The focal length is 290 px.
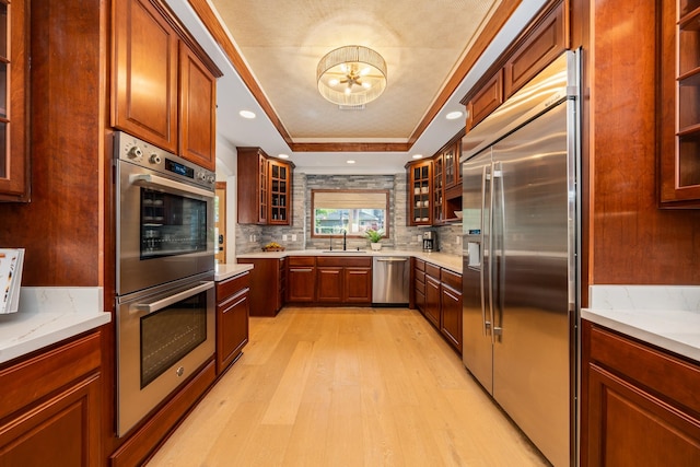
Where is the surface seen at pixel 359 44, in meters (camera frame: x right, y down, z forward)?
(0.07, -1.44, 2.24)

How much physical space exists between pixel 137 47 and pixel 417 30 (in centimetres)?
171

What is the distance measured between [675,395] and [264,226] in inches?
195

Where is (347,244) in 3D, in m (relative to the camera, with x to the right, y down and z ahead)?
(-0.05, 0.20, 5.42)

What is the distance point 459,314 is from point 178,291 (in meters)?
2.22

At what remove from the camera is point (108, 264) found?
4.21 feet

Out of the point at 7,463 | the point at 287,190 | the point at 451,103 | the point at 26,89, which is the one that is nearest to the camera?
the point at 7,463

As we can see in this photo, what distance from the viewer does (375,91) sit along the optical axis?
96.7 inches

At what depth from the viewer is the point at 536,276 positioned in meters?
1.56

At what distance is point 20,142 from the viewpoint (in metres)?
1.18

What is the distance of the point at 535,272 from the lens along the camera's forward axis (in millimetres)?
1570

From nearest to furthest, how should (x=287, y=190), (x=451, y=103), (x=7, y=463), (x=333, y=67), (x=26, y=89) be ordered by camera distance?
(x=7, y=463)
(x=26, y=89)
(x=333, y=67)
(x=451, y=103)
(x=287, y=190)

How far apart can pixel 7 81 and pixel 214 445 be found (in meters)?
1.92

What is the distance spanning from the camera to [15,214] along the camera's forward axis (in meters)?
1.24

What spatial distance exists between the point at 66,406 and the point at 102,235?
25.3 inches

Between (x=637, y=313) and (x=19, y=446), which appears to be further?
(x=637, y=313)

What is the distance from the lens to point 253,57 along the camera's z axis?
2375 mm

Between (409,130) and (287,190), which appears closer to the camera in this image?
(409,130)

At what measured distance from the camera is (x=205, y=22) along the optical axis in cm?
177

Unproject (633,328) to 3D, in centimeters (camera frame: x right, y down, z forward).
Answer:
(104, 35, 108)

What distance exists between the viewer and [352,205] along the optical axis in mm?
5379

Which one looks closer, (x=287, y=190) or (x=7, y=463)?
(x=7, y=463)

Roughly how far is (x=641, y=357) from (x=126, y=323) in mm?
2077
